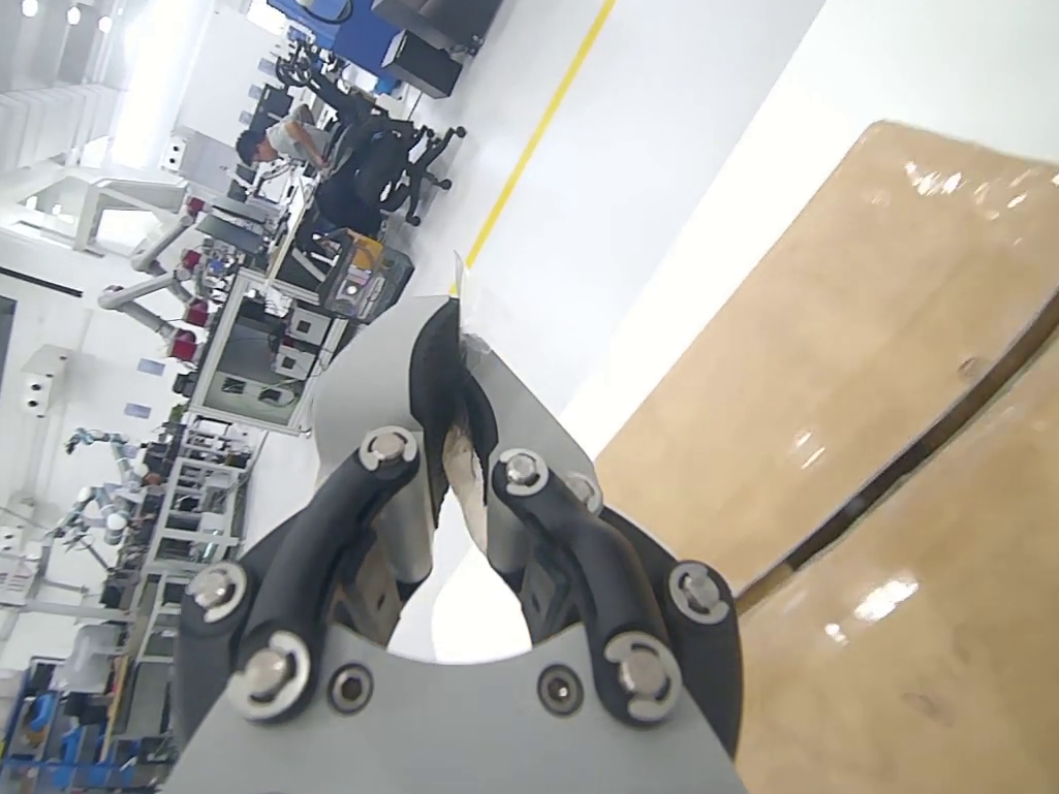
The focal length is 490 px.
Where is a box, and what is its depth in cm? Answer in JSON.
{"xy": [902, 412], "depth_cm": 19.2}
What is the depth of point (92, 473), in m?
5.157
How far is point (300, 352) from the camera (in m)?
3.433
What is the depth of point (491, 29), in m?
3.175
